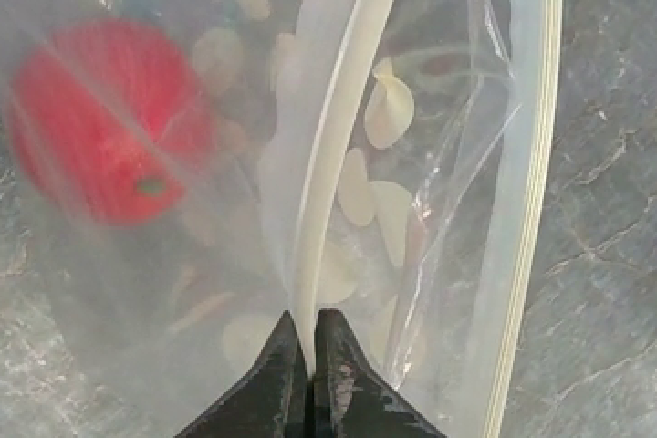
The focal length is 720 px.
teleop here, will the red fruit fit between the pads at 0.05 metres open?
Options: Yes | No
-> No
